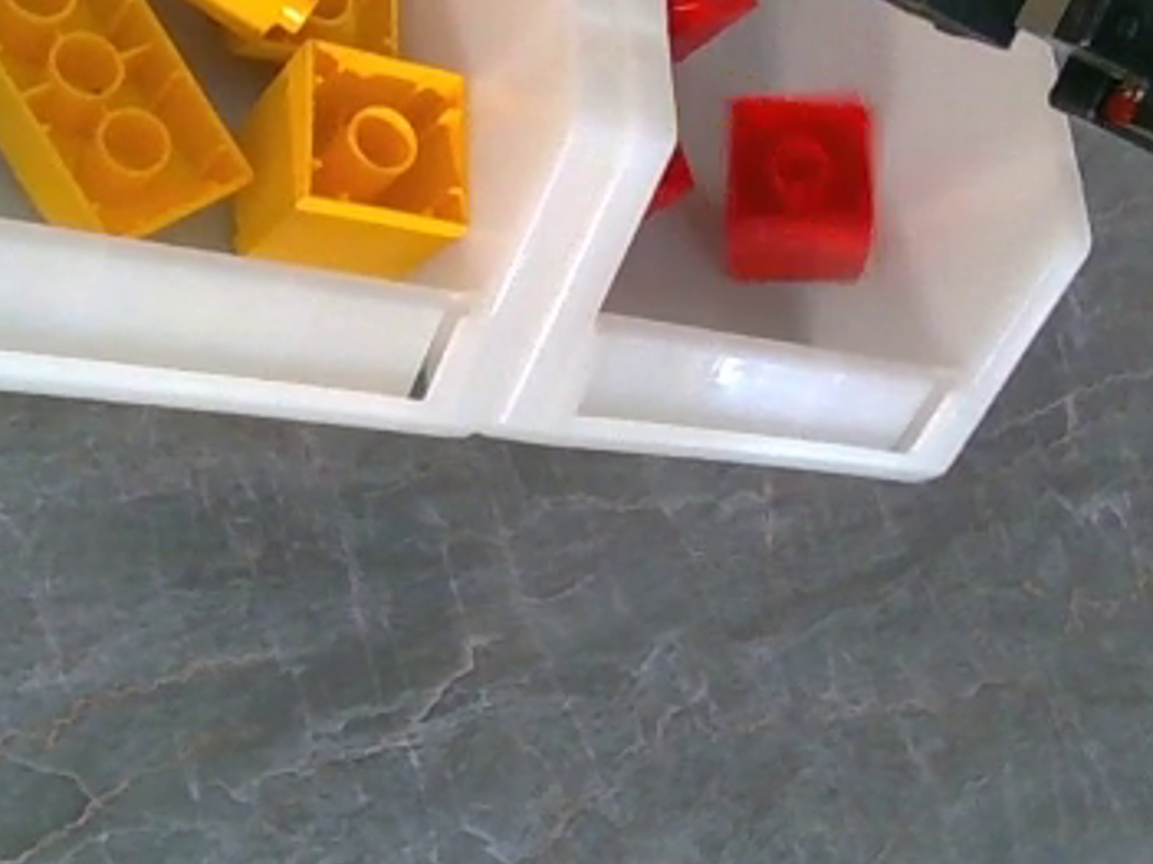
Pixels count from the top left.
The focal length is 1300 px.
(1) If the red lego at (803, 152) is going to bump into the yellow brick at (57, 54) by moving sideways, it has to move which way in the picture, right or left?
Solution: Left.
(2) Which way must the camera pan, left or right, for the red lego at (803, 152) to arrive at the middle of the frame?
Solution: Right.
